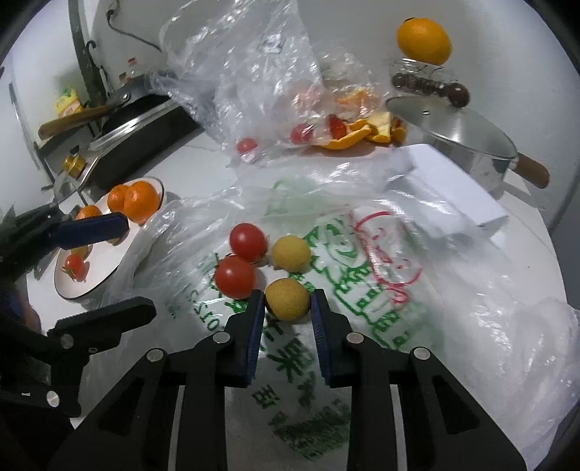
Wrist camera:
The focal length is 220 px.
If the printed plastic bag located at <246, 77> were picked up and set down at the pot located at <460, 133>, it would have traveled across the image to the right.
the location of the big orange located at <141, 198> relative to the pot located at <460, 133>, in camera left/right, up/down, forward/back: 12.9 in to the left, 2.9 in down and 0.7 in forward
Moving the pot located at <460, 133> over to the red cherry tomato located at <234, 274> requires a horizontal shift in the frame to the left.
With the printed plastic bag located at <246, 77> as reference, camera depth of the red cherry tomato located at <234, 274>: closer.
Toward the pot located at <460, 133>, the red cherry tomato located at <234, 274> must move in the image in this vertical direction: up.
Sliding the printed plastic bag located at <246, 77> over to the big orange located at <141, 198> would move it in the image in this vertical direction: down.
